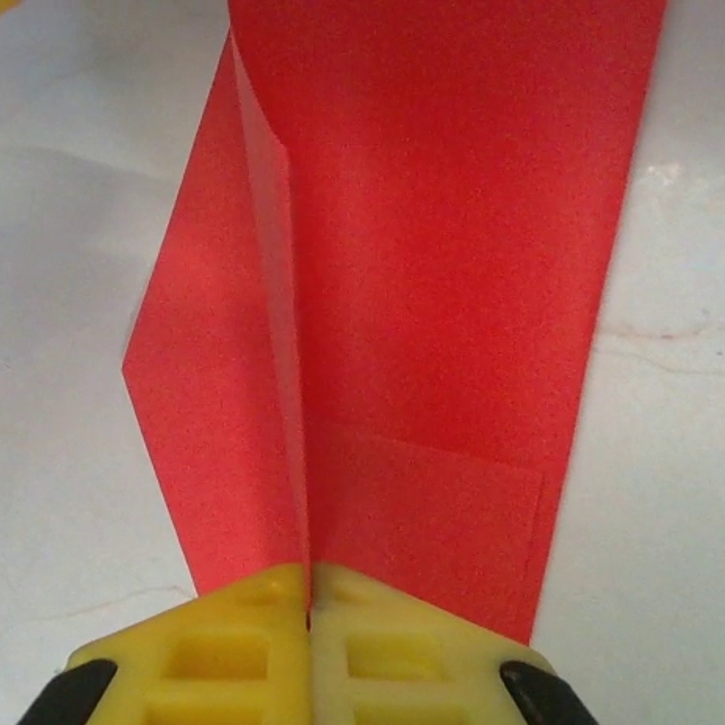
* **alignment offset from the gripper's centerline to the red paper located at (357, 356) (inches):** right 0.4 and up 0.9
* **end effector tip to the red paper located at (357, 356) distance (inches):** 1.7
